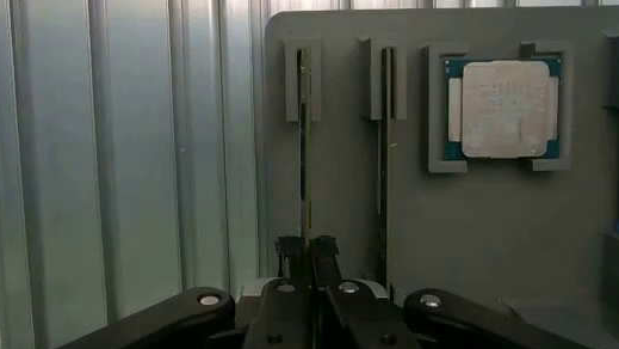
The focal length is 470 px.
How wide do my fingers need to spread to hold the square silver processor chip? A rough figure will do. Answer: 4 centimeters
